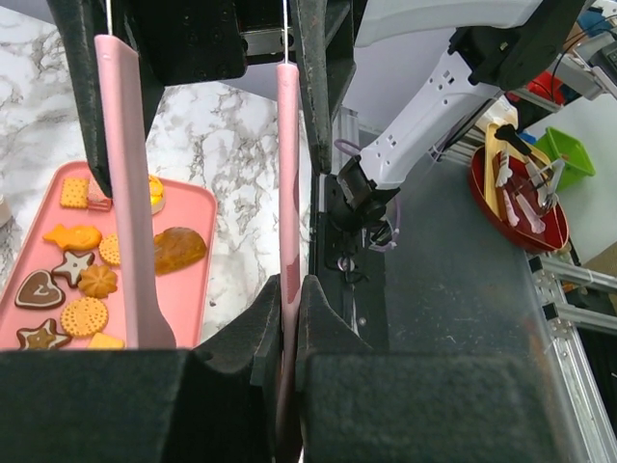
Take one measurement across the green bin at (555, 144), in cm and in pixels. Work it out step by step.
Actual size ≈ 44.0 cm
Edge pixels: (549, 127), (578, 181)
Size in pixels = √((578 - 549)² + (181 - 127)²) = 61 px
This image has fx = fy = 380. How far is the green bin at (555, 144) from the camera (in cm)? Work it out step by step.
Depth = focal length · actual size / size in pixels = 380 · 44.0 / 61 = 274.1 cm
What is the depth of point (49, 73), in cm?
59.8
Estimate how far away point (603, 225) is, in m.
2.260
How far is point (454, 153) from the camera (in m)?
0.938
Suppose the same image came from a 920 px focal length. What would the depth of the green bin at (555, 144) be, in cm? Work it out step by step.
Depth = focal length · actual size / size in pixels = 920 · 44.0 / 61 = 663.6 cm
